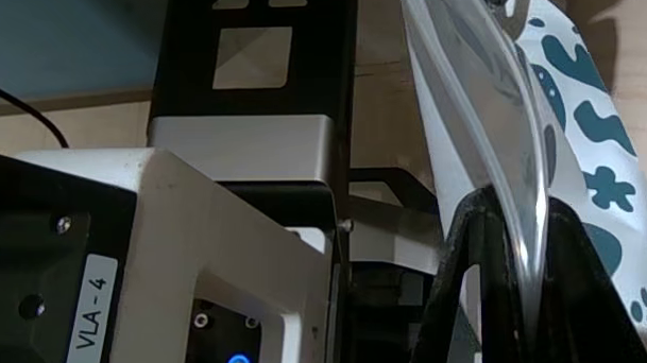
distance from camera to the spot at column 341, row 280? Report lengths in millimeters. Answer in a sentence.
In camera coordinates, the spot at column 341, row 280 has a depth of 503 mm.
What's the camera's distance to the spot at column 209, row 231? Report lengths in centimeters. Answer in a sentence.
The camera is separated from the spot at column 209, row 231 by 31.3 cm.
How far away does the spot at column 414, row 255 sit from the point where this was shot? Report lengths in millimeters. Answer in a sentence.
From the viewpoint of this photo, the spot at column 414, row 255 is 839 mm away.
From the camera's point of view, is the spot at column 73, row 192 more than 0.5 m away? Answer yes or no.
No.
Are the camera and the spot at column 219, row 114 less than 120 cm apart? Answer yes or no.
Yes.
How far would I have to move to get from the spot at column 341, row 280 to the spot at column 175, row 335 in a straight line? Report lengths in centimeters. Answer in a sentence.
The 3D distance between the spot at column 341, row 280 and the spot at column 175, row 335 comes to 23.2 cm.
